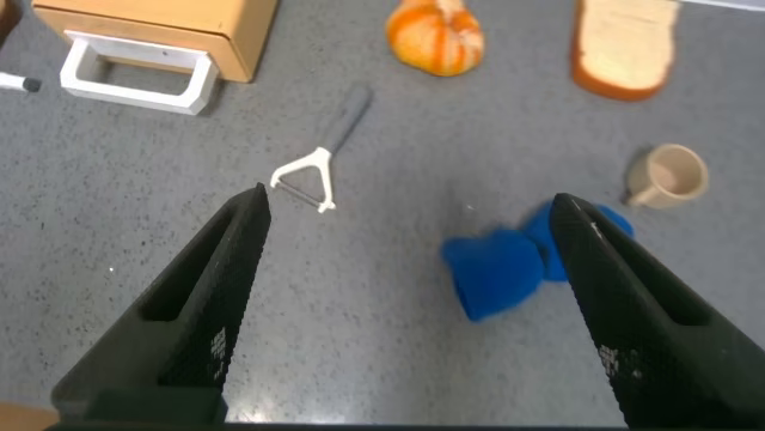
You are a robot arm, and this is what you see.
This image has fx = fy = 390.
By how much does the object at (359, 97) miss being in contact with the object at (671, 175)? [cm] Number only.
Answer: 27.1
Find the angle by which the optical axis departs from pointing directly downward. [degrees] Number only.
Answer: 16
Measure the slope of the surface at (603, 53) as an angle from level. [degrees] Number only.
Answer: 1
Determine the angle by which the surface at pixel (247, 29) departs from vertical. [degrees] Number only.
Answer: 0
